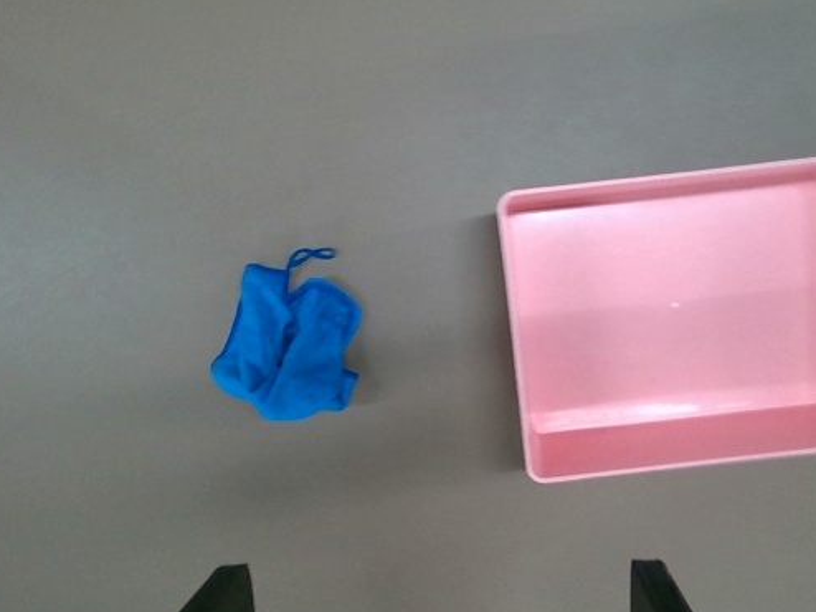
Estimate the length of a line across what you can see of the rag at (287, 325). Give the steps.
Actual size: about 15.9 cm
Opposite edges: (280, 421), (293, 253)
Size in the image = sqrt((293 - 280)^2 + (421 - 253)^2) = 169 px
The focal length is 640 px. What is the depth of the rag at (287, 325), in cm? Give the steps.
Distance = focal length * actual size / size in the image = 640 * 15.9 / 169 = 60.2 cm
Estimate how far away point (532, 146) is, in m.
0.586
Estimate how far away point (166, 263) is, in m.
0.608
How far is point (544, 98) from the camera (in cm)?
57.8
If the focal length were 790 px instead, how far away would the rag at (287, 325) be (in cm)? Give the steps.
Distance = focal length * actual size / size in the image = 790 * 15.9 / 169 = 74.3 cm
